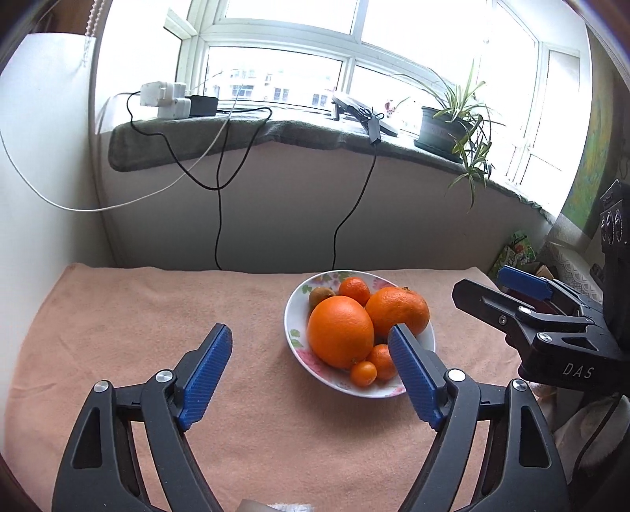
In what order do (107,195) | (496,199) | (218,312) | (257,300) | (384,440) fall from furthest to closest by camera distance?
(496,199), (107,195), (257,300), (218,312), (384,440)

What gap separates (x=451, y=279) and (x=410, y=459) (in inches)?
13.45

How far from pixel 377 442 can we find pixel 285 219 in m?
0.38

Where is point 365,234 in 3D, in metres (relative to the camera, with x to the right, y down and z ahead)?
(0.116, -0.059, 0.503)

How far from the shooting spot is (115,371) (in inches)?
6.72

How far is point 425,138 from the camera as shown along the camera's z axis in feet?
1.64

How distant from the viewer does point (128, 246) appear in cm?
40.4

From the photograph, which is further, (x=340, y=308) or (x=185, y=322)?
(x=185, y=322)

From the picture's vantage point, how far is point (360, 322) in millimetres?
213

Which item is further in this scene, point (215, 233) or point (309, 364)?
point (215, 233)

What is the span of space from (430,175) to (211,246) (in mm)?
475

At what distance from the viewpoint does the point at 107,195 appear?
33.0cm

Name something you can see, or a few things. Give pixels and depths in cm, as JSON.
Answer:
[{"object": "peach cloth", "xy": [138, 315], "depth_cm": 23.2}, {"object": "bowl", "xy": [297, 333], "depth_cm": 24.0}]

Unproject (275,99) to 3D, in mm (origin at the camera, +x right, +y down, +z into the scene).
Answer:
(-165, -770, 952)

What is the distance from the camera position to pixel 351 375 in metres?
0.20

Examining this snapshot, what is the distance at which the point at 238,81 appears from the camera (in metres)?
0.85

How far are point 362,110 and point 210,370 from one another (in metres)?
0.56

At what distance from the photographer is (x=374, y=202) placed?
462 mm
